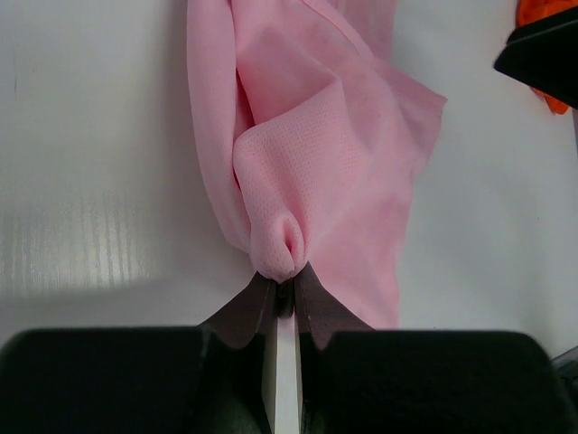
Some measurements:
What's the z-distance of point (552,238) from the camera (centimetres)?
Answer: roughly 50.1 cm
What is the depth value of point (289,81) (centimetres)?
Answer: roughly 17.7 cm
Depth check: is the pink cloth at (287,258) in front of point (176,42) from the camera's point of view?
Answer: yep
